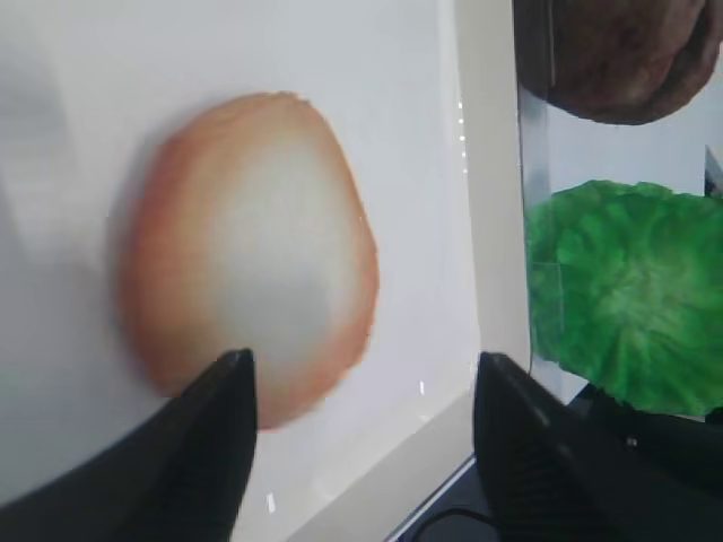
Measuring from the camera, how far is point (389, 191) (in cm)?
22.7

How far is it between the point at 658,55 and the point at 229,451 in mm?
217

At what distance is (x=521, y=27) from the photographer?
0.815 ft

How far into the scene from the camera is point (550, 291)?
29.1cm

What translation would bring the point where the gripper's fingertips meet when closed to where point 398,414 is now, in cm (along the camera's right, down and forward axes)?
(1.5, 4.7, 12.4)

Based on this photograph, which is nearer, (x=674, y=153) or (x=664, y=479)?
(x=664, y=479)

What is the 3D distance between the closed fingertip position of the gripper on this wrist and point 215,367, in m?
0.033

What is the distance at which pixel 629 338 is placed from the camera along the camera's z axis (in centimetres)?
29.6

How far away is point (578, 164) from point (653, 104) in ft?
0.382

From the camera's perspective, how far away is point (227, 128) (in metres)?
0.155

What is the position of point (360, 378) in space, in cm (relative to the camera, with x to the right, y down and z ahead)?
(-0.1, 5.4, 22.5)

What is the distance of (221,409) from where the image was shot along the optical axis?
0.310 ft

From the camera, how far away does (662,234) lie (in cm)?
27.2

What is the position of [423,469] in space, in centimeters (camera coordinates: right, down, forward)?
(2.6, 9.6, 24.0)

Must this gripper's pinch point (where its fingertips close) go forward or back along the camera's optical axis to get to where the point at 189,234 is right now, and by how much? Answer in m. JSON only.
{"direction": "forward", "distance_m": 0.026}

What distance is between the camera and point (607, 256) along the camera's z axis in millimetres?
288

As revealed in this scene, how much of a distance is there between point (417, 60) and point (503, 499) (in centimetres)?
18.1

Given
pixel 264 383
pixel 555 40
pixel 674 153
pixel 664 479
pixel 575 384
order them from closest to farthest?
1. pixel 664 479
2. pixel 264 383
3. pixel 555 40
4. pixel 575 384
5. pixel 674 153

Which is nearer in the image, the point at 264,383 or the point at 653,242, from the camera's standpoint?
the point at 264,383

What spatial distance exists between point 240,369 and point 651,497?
7.1 cm

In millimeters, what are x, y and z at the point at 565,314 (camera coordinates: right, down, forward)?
(113, 38, 311)

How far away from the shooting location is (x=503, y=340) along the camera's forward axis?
11.19 inches

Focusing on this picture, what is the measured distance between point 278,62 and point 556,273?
0.591ft

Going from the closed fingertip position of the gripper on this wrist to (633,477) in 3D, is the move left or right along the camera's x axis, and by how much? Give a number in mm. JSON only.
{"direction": "right", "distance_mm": 34}

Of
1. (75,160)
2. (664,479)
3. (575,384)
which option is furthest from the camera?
(575,384)

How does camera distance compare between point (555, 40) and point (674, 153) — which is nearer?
point (555, 40)

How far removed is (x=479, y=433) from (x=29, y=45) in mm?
134
